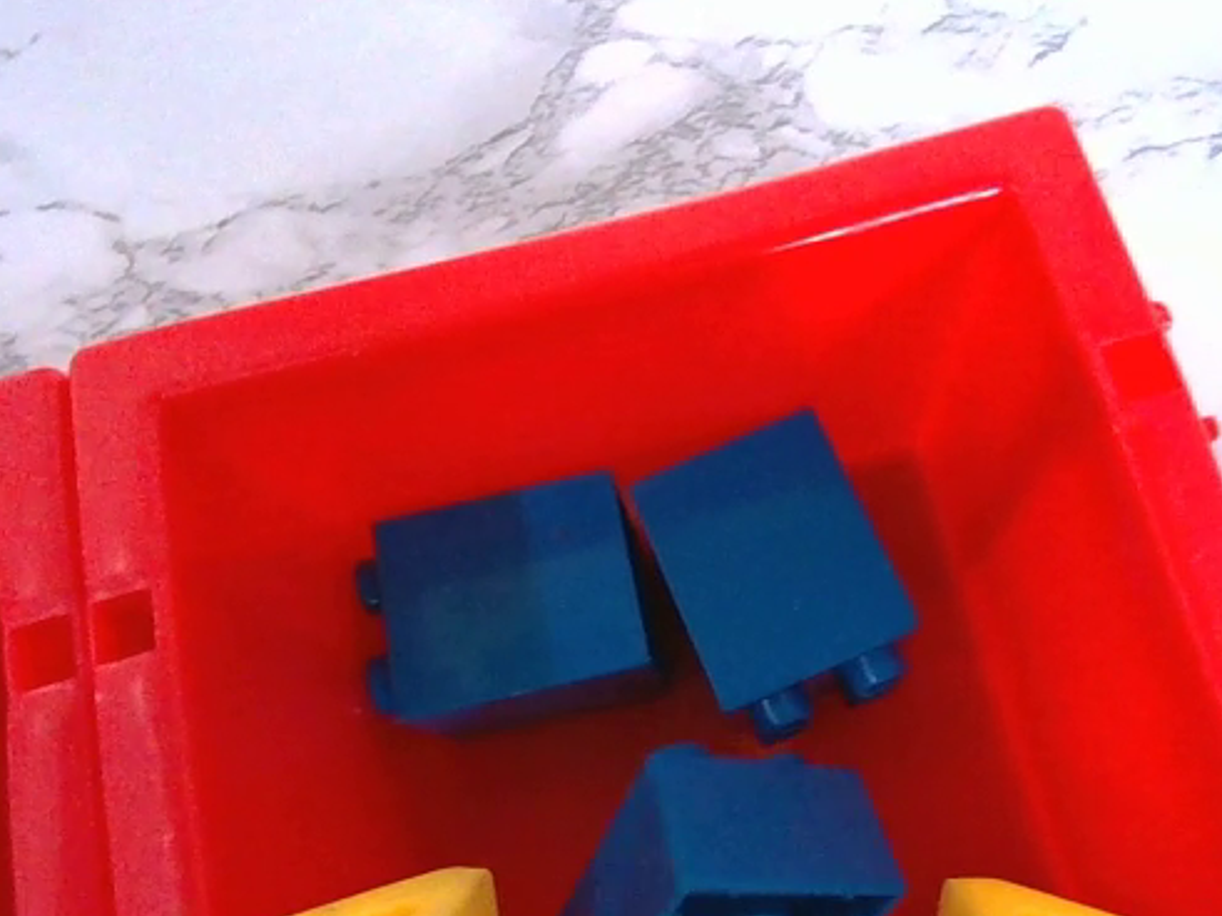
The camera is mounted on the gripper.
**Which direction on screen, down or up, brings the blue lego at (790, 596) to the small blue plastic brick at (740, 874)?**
down

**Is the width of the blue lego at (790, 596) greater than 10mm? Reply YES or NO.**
YES

